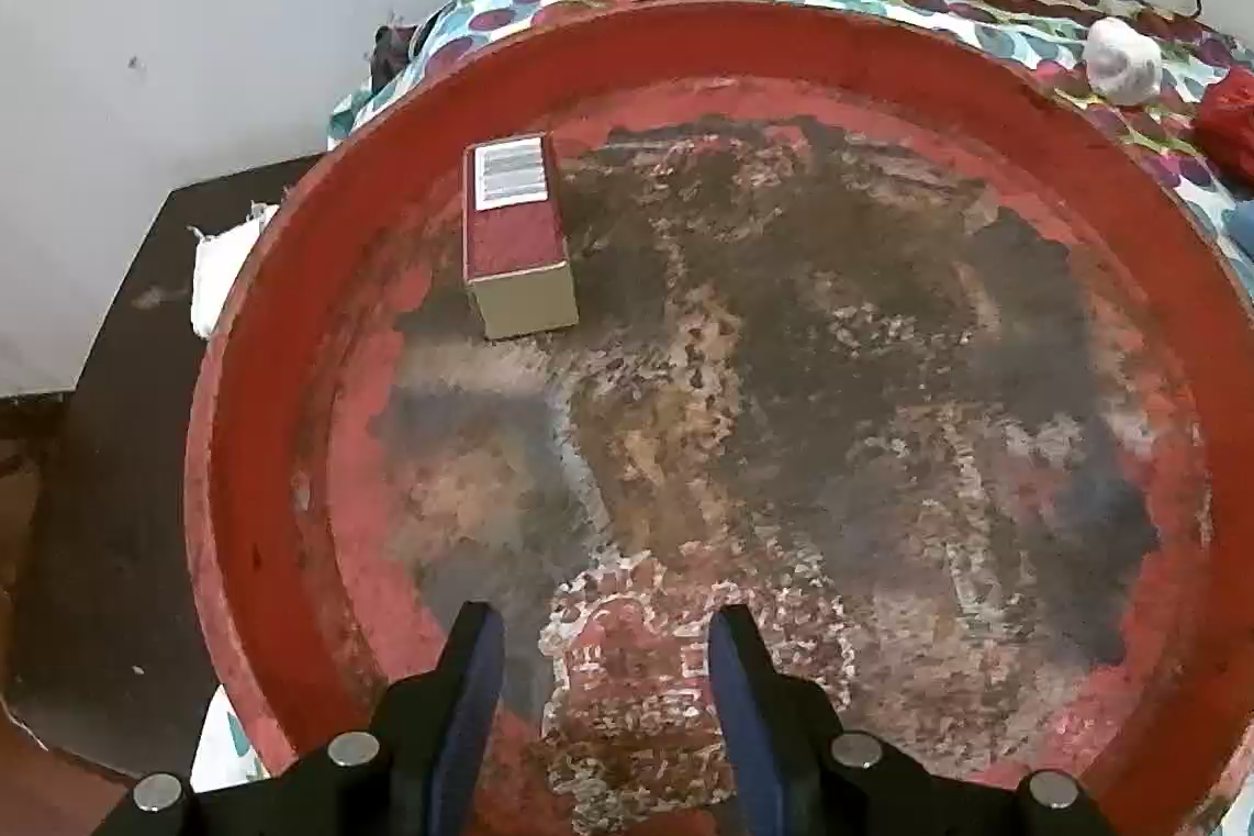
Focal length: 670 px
To get the red tray at x=265, y=342 centred in the shot as soon as possible, should the camera turn right or left? left
Which thirds line would the red tray at x=265, y=342 have to cross the centre of the frame to reach: left or right? right
